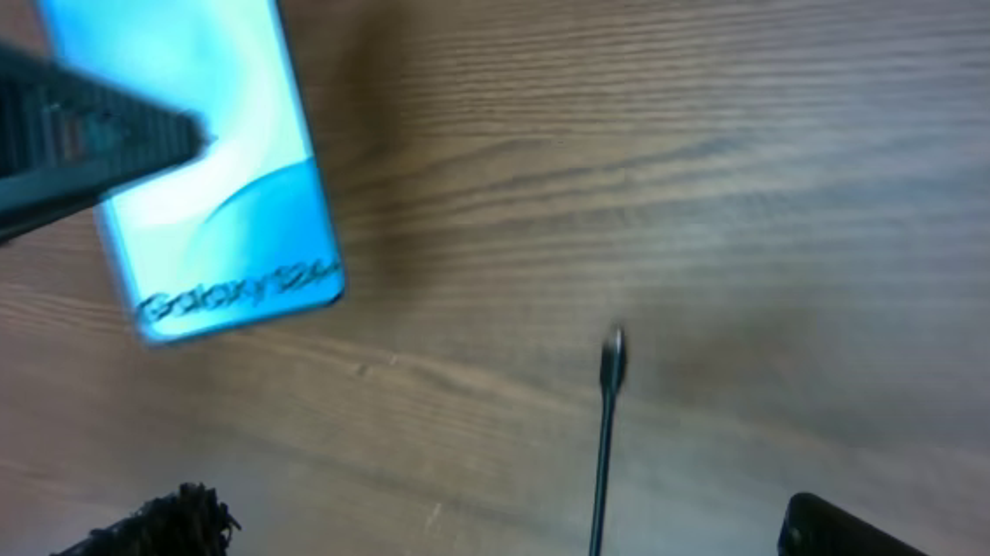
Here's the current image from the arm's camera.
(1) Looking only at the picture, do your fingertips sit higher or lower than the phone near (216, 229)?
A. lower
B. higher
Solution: A. lower
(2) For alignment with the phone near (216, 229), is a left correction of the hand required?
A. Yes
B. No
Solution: A. Yes
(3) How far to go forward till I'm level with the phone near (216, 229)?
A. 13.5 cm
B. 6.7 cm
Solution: A. 13.5 cm
